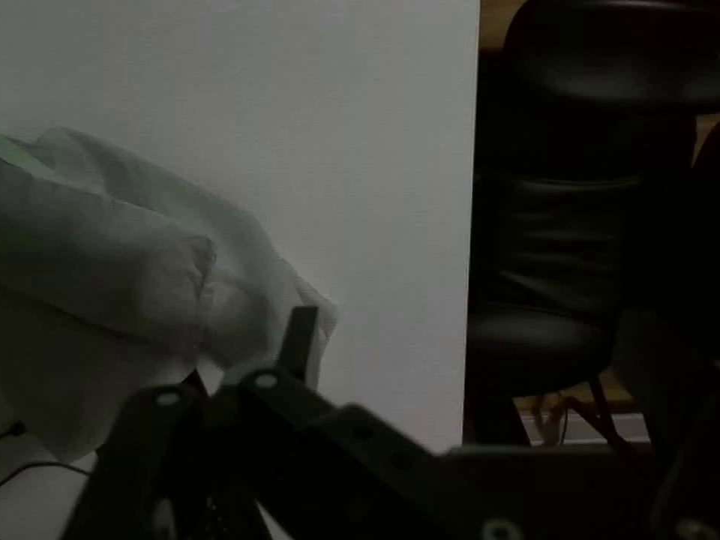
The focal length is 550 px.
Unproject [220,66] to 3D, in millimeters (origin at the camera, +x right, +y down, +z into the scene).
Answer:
(-110, -160, 433)

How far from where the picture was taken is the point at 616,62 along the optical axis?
619mm

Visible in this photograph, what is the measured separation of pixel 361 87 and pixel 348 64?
0.064 feet

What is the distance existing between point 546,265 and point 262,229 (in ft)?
1.654

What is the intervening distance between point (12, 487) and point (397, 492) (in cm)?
75.7

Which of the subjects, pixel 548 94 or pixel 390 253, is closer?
pixel 390 253

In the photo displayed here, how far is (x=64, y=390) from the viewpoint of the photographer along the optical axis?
49.7 centimetres

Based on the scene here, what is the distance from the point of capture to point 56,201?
0.415 meters

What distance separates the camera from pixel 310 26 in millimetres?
420

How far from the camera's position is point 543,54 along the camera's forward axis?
624mm

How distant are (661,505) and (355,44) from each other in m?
0.408

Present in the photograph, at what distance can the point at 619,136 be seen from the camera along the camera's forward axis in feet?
2.426

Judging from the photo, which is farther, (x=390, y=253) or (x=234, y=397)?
(x=390, y=253)

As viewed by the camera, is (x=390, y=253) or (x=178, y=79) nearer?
(x=178, y=79)

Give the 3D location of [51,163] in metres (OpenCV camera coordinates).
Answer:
(-0.246, -0.085, 0.439)

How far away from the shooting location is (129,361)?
48.0 cm

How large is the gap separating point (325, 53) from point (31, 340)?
1.183 ft

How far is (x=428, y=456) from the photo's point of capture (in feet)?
0.282

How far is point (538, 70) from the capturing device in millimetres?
636

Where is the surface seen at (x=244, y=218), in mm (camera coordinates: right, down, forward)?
(-98, -43, 463)

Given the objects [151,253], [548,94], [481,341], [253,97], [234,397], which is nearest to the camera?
[234,397]

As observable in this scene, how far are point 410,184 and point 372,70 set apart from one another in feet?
0.325

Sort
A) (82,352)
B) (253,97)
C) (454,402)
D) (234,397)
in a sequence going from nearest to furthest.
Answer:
(234,397), (253,97), (82,352), (454,402)
